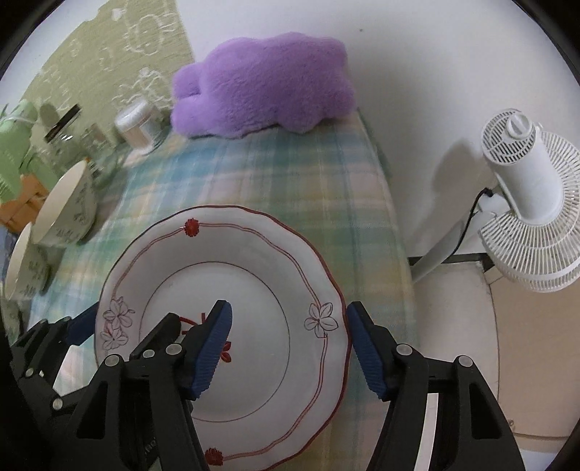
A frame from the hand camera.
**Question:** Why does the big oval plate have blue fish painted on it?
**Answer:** It doesn't have blue fish; the plate is decorated with reddish flowers and a wavy line near its rim.

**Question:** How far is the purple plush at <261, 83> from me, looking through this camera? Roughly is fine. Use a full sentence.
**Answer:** The picture puts the purple plush at <261, 83> at a depth of 18 cm.

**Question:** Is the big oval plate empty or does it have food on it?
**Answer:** Empty

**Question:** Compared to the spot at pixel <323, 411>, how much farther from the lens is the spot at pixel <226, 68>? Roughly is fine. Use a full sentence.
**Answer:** Relative to the spot at pixel <323, 411>, the spot at pixel <226, 68> is further back by 9 cm.

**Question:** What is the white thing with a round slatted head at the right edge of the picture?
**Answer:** It looks like a small white electric fan.

